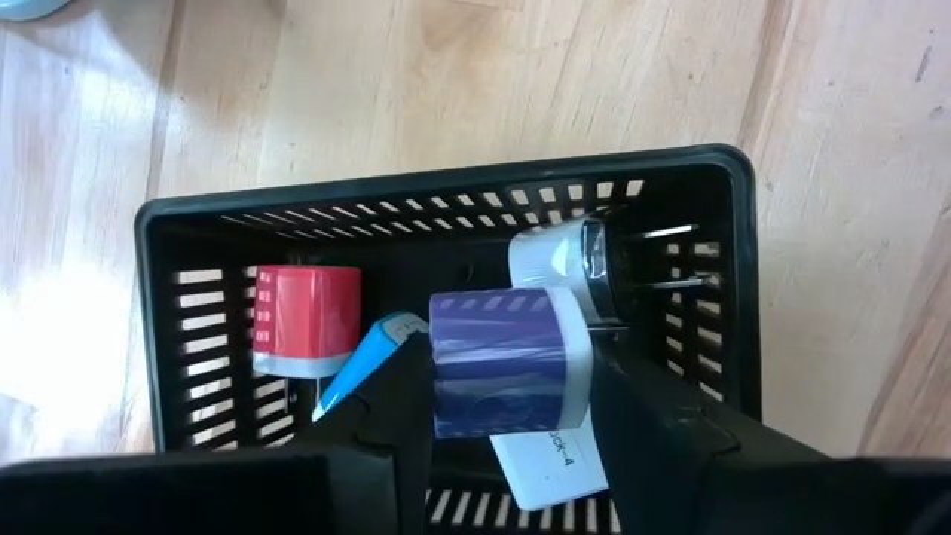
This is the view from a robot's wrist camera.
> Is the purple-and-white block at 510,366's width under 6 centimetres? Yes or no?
yes
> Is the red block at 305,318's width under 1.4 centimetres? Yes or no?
no
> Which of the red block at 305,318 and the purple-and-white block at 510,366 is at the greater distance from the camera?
red block
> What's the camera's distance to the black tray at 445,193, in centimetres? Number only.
11.1
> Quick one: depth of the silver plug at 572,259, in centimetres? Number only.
11.7
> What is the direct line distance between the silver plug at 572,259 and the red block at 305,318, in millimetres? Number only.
79
